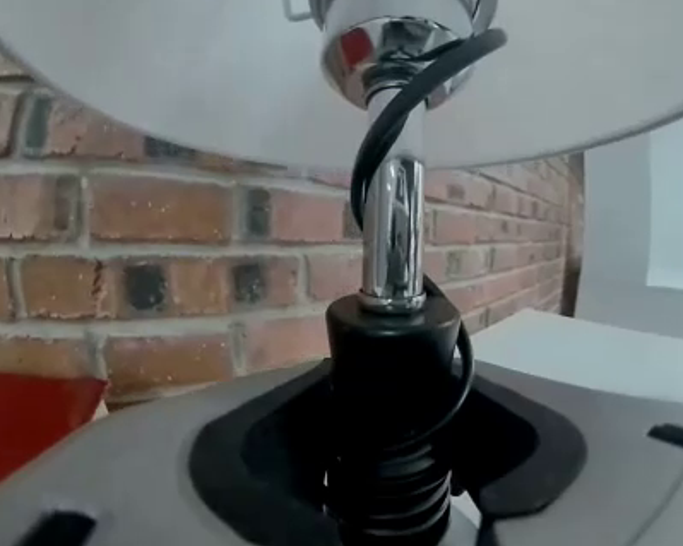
What depth does the camera see the chrome stem located at (392, 223) at?
2.8 inches
Tell me the distance from the viewpoint to pixel (273, 172).
8.5 inches
distance camera pixel (492, 348)
13.7 inches
Distance of pixel (148, 230) from the lens?
6.9 inches
